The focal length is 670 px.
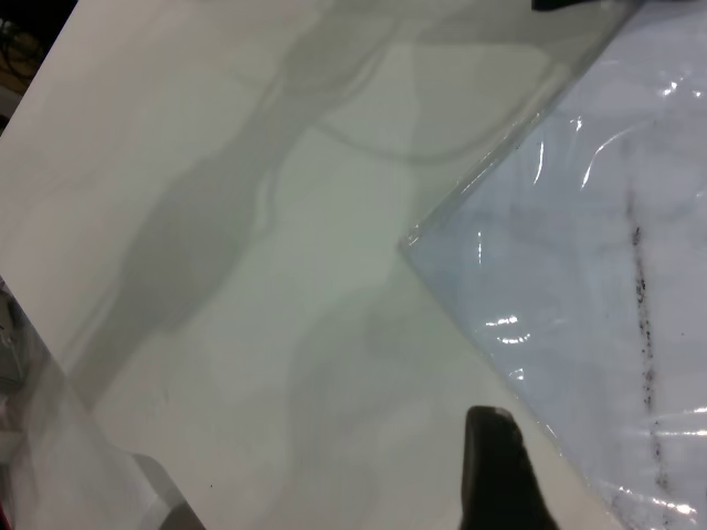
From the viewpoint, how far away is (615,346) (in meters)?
0.31

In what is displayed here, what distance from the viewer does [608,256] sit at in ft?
1.06

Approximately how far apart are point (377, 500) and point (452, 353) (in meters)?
0.09

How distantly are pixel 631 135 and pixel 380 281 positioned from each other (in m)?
0.15

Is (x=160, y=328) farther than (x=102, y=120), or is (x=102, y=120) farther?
(x=102, y=120)

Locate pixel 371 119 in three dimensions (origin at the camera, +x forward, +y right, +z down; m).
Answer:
(0.431, 0.016, -0.097)

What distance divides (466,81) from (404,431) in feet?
0.67

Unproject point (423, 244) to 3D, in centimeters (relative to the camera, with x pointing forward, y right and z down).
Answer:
(38.4, 4.4, -1.5)

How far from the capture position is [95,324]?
540 mm

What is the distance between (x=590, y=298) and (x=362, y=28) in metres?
0.24

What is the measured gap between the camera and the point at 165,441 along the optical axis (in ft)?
1.52

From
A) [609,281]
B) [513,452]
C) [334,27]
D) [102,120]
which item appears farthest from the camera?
[102,120]

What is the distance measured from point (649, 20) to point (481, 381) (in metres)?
0.20

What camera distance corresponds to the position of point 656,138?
1.068ft

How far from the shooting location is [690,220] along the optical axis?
0.31 metres

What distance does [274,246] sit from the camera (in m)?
0.45

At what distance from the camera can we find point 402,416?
365 mm

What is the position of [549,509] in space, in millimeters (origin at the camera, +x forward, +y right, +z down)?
(310, 92, 110)

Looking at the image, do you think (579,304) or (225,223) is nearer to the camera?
(579,304)

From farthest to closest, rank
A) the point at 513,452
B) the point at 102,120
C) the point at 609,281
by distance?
the point at 102,120, the point at 609,281, the point at 513,452

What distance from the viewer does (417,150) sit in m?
0.41

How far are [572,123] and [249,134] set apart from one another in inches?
9.38

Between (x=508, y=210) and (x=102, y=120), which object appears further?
(x=102, y=120)
